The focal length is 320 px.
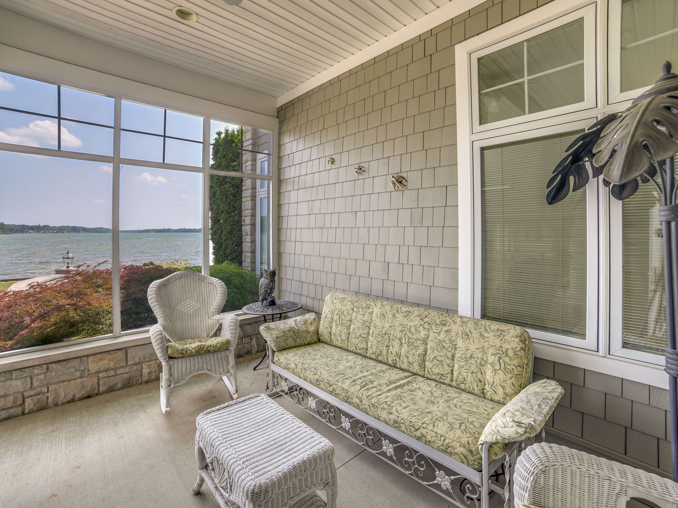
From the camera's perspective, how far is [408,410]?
187 cm

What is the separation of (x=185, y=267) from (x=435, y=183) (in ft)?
9.73

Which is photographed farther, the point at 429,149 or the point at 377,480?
the point at 429,149

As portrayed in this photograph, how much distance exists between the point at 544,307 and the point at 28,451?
12.3 feet

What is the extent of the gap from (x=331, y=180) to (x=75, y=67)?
8.90ft

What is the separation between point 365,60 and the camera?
3.32 m

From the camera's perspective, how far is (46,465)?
200cm

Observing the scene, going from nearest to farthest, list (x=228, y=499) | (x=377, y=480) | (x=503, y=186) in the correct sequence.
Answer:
(x=228, y=499) → (x=377, y=480) → (x=503, y=186)

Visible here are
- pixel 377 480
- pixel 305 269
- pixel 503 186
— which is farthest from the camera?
pixel 305 269

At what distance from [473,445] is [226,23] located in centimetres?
371

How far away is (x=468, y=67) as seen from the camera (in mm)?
2511

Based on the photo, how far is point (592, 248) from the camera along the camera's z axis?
2020 millimetres

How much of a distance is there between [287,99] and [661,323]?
436 centimetres

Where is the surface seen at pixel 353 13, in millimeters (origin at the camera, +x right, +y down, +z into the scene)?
(120, -2088, 2754)

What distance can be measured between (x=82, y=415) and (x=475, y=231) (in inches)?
142

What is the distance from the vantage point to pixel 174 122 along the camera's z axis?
3.62m

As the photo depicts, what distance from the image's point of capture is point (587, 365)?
6.65 feet

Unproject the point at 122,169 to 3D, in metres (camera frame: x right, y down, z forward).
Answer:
(-2.31, -0.90, 3.27)

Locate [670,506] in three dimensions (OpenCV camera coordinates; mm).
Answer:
(1125, 859, 1131)

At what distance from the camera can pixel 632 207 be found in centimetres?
192

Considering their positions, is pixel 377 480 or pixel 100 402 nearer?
pixel 377 480

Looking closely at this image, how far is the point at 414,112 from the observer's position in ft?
9.46

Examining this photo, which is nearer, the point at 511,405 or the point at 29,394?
the point at 511,405
